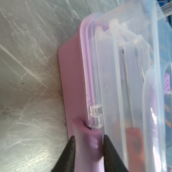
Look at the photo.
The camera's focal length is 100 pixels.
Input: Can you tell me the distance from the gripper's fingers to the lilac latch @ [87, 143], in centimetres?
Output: 0.4 centimetres
